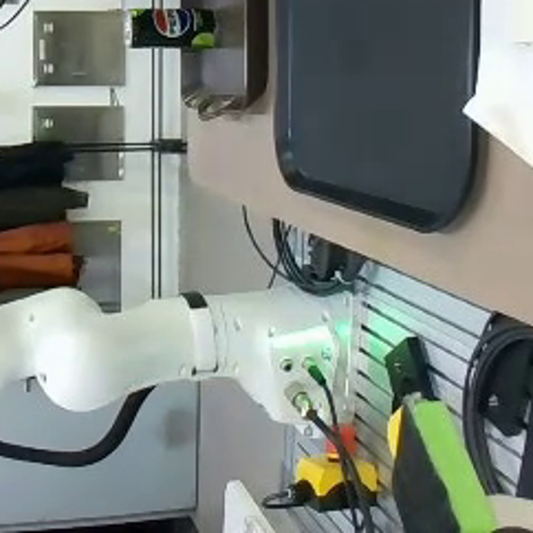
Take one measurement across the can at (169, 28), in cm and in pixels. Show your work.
Real span ≈ 11.3 cm
Edges: (128, 28), (216, 28)
Apparent span = 216 - 128 = 88 px
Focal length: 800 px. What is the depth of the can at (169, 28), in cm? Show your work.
Distance from the camera = focal length * real span / apparent span = 800 * 11.3 / 88 = 102.7 cm
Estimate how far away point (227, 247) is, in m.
3.733
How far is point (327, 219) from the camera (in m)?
0.718
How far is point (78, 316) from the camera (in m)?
0.980
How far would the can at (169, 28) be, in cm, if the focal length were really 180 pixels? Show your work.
Distance from the camera = focal length * real span / apparent span = 180 * 11.3 / 88 = 23.1 cm
